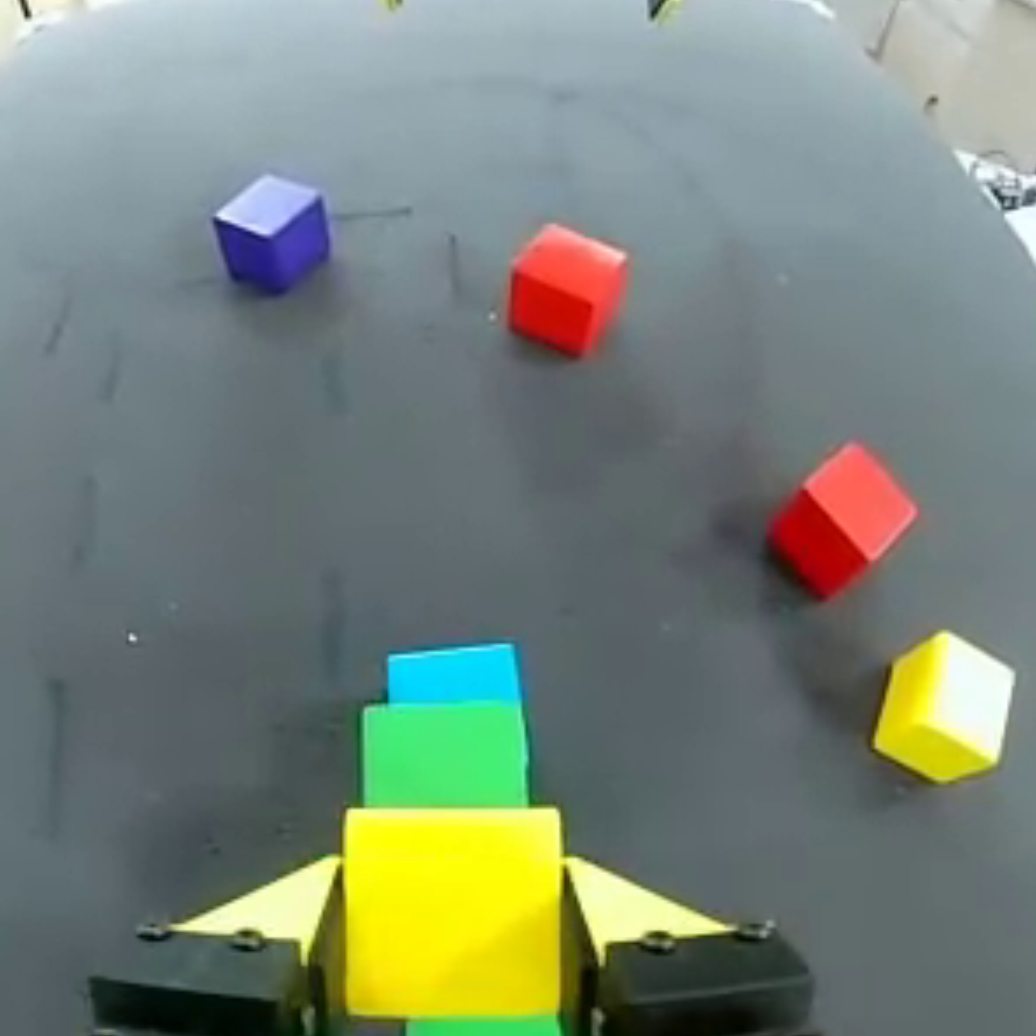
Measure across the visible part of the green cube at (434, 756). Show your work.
Actual size ≈ 3.1 cm
Opposite edges: (362, 756), (526, 756)
Size in the image = 526 - 362 = 164 px
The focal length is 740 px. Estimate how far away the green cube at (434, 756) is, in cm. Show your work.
Distance from the camera = focal length × actual size / size in the image = 740 × 3.1 / 164 = 14.0 cm
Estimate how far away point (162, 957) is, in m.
0.07
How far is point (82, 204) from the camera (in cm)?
29.5
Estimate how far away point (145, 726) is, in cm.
19.7
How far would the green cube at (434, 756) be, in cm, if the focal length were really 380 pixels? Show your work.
Distance from the camera = focal length × actual size / size in the image = 380 × 3.1 / 164 = 7.2 cm
